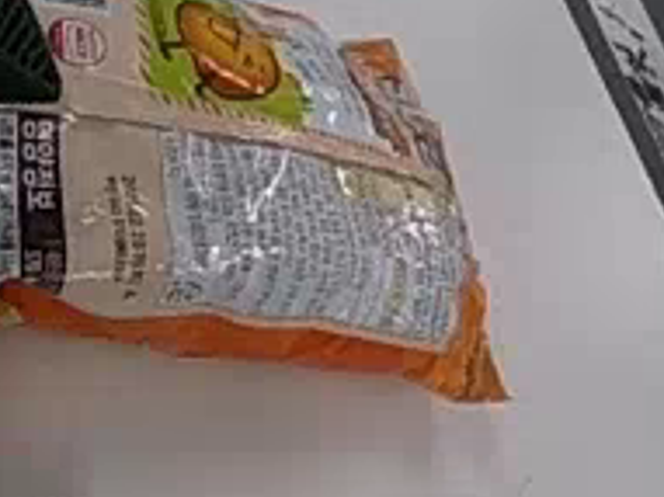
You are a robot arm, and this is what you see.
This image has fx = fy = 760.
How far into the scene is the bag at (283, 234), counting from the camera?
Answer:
211 mm
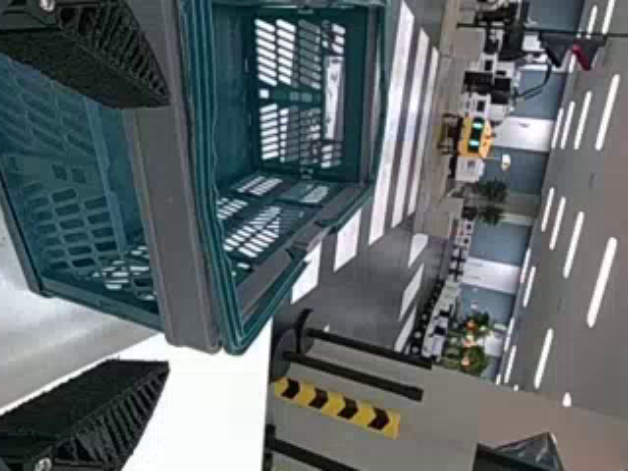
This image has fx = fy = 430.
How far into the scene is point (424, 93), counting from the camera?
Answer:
5241 mm
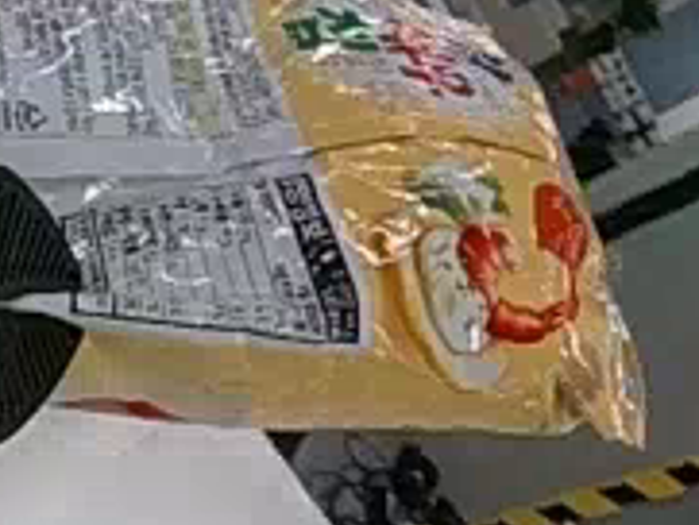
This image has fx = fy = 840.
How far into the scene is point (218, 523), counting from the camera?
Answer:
530 mm
